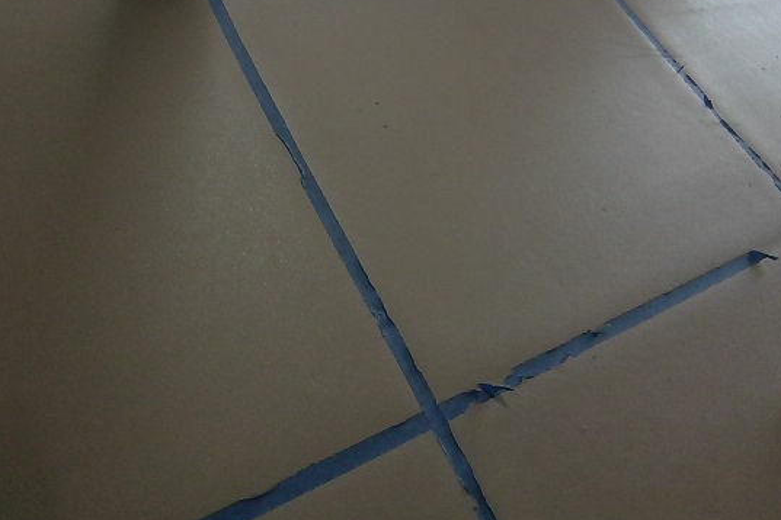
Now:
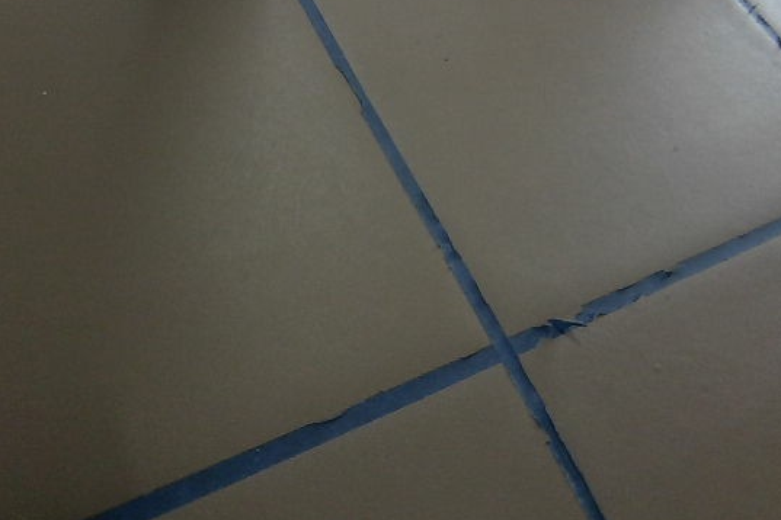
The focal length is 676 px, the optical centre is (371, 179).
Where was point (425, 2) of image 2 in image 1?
[366, 70]
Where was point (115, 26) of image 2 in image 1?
[59, 101]
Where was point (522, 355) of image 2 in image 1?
[452, 421]
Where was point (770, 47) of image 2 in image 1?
[696, 105]
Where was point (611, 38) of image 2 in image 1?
[545, 101]
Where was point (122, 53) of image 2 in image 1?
[65, 128]
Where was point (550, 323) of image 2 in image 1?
[480, 387]
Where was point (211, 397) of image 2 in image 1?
[144, 475]
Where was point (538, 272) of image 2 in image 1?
[470, 336]
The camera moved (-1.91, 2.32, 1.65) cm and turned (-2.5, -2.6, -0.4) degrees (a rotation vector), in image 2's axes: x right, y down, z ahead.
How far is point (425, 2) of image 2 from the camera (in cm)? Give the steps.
In image 1: (366, 70)
Lens distortion: small
Corrected for the turn = (366, 70) rotated by (2.5, 2.6, 0.4) degrees = (398, 39)
Parallax in y = 39 − 2 = 37 px
Pixels from centre = 39 − 179 = -140 px
Depth = (focal length × move down − pixels from centre × move ahead) / parallax = (676 × 2.32 − (-140) × 1.65) / 37 = (1568.32 − (-231)) / 37 = 1799.32 / 37 = 48.6 cm
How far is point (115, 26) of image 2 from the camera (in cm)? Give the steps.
In image 1: (59, 101)
Lens distortion: small
Corrected for the turn = (59, 101) rotated by (2.5, 2.6, 0.4) degrees = (94, 71)
Parallax in y = 71 − 26 = 45 px
Pixels from centre = 71 − 179 = -108 px
Depth = (focal length × move down − pixels from centre × move ahead) / parallax = (676 × 2.32 − (-108) × 1.65) / 45 = (1568.32 − (-178.2)) / 45 = 1746.52 / 45 = 38.8 cm
